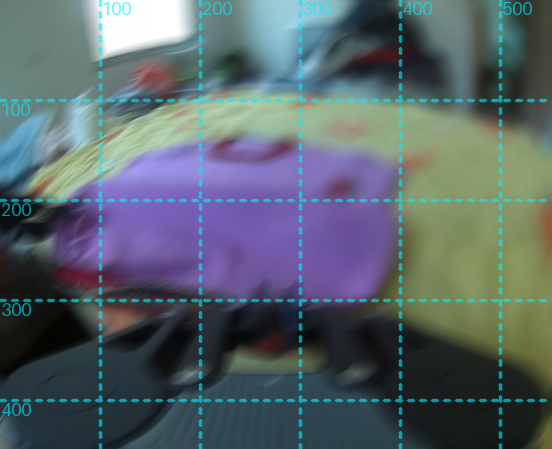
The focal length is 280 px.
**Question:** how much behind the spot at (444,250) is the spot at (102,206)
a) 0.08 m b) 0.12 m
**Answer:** b) 0.12 m

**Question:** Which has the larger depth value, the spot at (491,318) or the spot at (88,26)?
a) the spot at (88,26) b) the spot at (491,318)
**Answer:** a) the spot at (88,26)

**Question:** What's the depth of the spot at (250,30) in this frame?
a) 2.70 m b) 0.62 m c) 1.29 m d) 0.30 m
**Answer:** a) 2.70 m

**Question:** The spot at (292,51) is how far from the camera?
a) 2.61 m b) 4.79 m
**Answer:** a) 2.61 m

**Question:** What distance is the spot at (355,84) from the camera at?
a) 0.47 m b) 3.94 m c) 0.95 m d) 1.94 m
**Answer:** d) 1.94 m

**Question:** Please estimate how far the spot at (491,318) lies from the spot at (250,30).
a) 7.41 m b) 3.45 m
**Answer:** b) 3.45 m

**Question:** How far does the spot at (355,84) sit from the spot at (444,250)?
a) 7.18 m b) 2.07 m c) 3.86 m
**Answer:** b) 2.07 m

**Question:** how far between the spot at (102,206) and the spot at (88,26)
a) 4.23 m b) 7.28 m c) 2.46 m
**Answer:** c) 2.46 m

